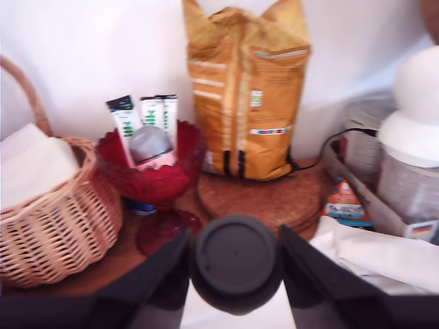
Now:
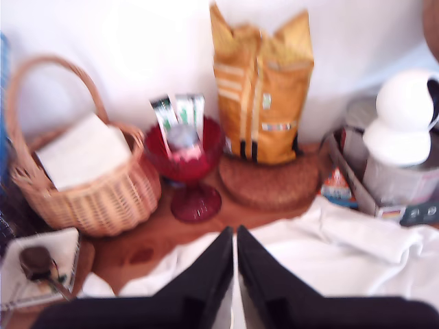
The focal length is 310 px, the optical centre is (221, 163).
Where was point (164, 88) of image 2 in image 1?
[126, 92]
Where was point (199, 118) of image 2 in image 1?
[172, 121]
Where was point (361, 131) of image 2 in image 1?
[372, 132]
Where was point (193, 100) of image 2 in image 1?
[162, 100]
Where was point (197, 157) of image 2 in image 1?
[171, 169]
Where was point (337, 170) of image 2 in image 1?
[344, 183]
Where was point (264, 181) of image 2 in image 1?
[255, 201]
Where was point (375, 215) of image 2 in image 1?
[402, 234]
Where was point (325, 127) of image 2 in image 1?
[317, 140]
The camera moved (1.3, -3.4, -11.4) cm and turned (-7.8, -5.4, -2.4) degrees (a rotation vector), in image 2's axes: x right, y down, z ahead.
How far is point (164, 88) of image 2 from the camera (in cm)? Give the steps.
Same point in image 1: (126, 92)
Lens distortion: small
Without the rotation = (126, 92) rotated by (7.8, 5.4, 2.4) degrees = (158, 45)
Parallax in y = 45 - 88 = -43 px
Pixels from centre = 45 - 163 = -118 px
Depth = (focal length · move down - pixels from centre · move ahead) / parallax = (310 · (-3.4) - (-118) · (-11.4)) / (-43) = (-1054 - 1345.2) / (-43) = -2399.2 / (-43) = 55.8 cm
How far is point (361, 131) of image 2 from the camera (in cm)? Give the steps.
Same point in image 1: (372, 132)
Lens distortion: small
Without the rotation = (372, 132) rotated by (7.8, 5.4, 2.4) degrees = (416, 93)
Parallax in x = 416 - 361 = 55 px
Pixels from centre = 416 - 221 = 195 px
Depth = (focal length · move right - pixels from centre · move ahead) / parallax = (310 · 1.3 - 195 · (-11.4)) / 55 = (403 - (-2223)) / 55 = 2626 / 55 = 47.7 cm
